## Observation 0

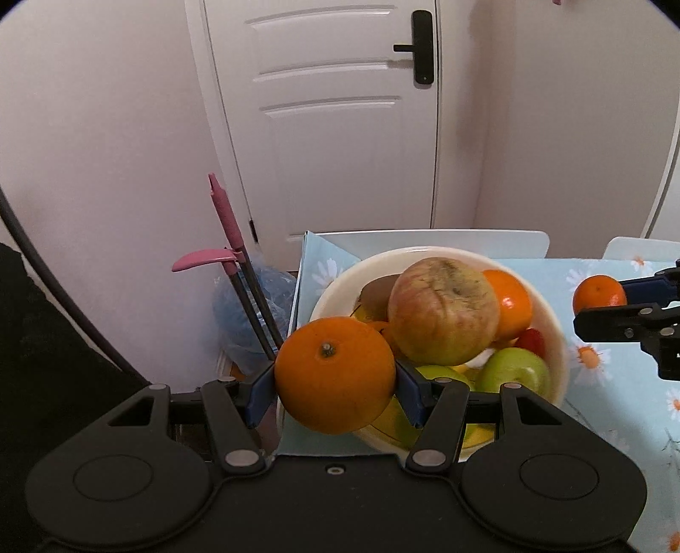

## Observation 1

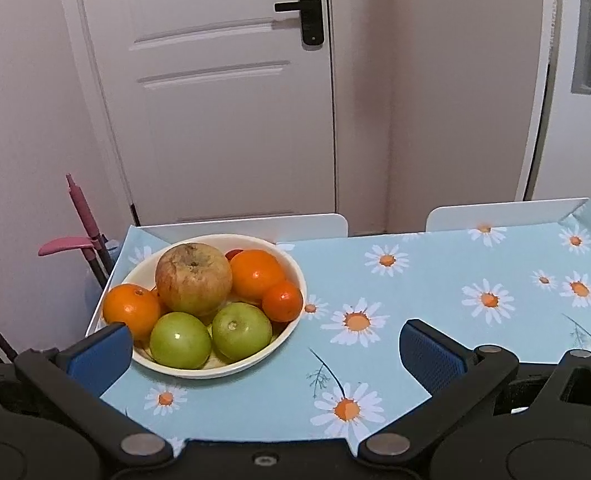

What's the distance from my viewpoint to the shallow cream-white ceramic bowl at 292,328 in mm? 370
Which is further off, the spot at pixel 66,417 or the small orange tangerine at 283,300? small orange tangerine at 283,300
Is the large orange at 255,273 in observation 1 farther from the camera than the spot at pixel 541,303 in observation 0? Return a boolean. true
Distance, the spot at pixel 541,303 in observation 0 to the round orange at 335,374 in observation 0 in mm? 203
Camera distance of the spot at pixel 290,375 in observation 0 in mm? 127
